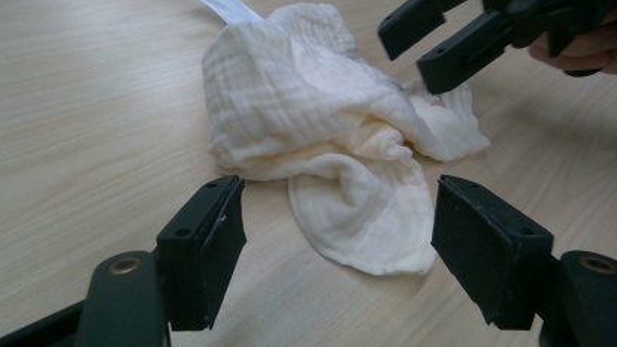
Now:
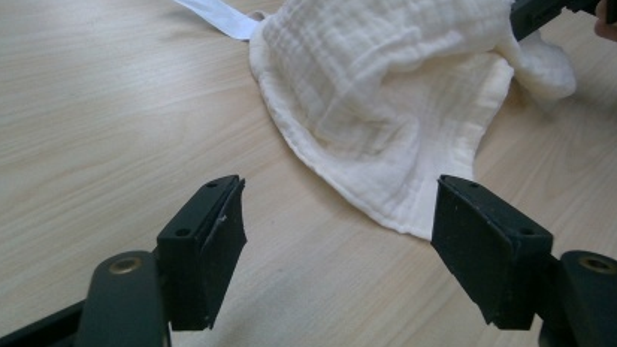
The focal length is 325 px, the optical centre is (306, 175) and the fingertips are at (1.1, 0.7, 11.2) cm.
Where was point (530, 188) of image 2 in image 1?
[548, 189]
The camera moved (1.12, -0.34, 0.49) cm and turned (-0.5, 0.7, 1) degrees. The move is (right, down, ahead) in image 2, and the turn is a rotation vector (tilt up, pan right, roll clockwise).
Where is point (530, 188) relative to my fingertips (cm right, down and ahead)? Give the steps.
In image 1: (548, 189)
Lens distortion: small, but there's too little parallax to triangulate reliably
Estimated depth: about 20.5 cm
Right of the camera: about 14.3 cm
Down from the camera: about 0.8 cm
Offset = (right, down, depth) - fingertips = (14.3, 0.8, 20.5) - (1.1, 0.7, 11.2) = (13.2, 0.1, 9.3) cm
Would the fingertips close on that exact spot? no
